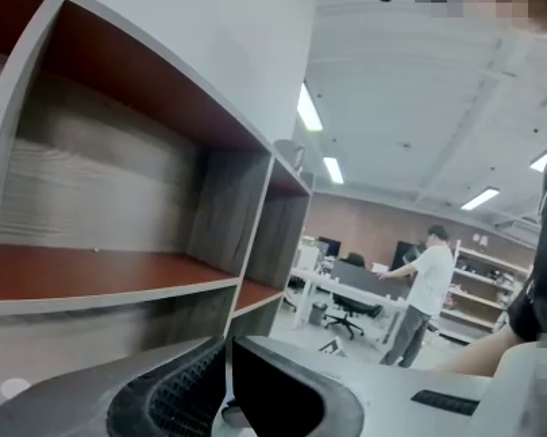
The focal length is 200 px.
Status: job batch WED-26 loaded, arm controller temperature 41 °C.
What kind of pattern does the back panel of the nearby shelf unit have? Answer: It has a greyish wood-grain pattern.
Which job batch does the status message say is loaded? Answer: WED-26
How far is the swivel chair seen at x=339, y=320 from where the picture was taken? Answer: Close to 9.5 feet.
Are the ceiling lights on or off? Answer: The ceiling lights are on.
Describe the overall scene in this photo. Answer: The view is from a gripper beside a mostly empty shelf unit in an office-like room. Farther back, a person in a white top stands near desks with monitors and a dark wheeled chair. More shelving stands against the far side, under a white ceiling with bright light panels.
